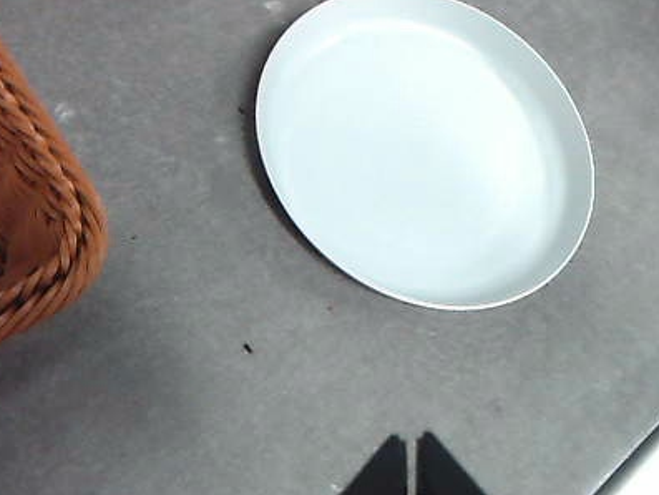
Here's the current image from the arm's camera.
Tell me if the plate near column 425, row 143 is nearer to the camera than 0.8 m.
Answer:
Yes.
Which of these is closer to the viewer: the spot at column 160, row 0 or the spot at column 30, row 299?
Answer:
spot at column 30, row 299
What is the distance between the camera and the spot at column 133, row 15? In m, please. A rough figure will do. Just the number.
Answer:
0.39
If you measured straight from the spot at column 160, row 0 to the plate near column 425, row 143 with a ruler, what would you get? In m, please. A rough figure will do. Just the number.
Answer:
0.15
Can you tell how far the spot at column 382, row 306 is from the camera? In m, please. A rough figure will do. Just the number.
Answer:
0.37
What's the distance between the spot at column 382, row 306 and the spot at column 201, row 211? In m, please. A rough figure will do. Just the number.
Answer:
0.10
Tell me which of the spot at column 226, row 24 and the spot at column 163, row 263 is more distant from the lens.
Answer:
spot at column 226, row 24
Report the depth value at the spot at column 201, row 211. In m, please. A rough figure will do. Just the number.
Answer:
0.36
